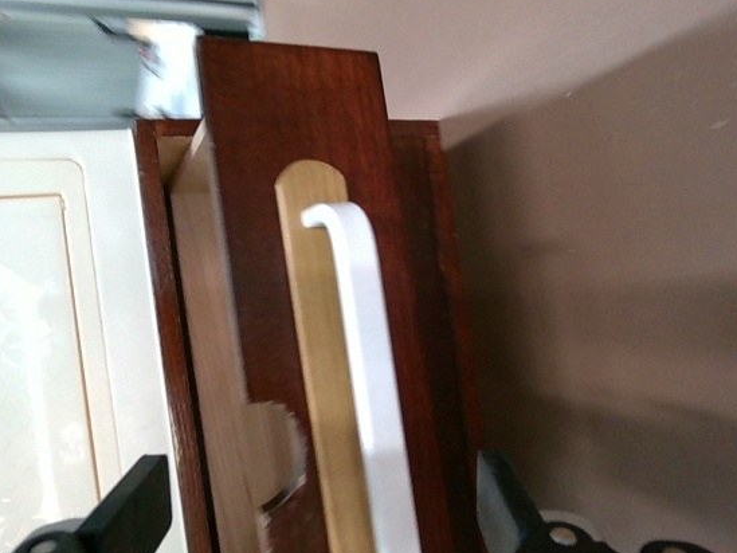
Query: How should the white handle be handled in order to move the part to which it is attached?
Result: It should be grasped firmly around its long bar and pulled or pushed steadily.
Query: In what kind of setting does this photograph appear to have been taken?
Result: Indoors, beside wooden furniture and a plain wall.
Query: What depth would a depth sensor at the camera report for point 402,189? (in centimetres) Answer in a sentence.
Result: From the lens, point 402,189 is about 35.2 centimetres away.
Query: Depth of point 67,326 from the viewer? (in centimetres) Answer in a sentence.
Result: Measured from the camera, point 67,326 is 27.5 centimetres away.
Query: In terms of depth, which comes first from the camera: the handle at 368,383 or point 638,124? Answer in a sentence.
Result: Of the handle at 368,383 and point 638,124, the shallower in depth is the handle at 368,383.
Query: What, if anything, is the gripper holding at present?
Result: The gripper does not appear to be holding anything, as its fingers are apart with nothing gripped between them.
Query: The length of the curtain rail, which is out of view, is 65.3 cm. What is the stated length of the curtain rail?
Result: The stated length of the curtain rail is 65.3 cm.
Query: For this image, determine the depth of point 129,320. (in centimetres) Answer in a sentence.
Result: The camera sees point 129,320 at a depth of 28.6 centimetres.
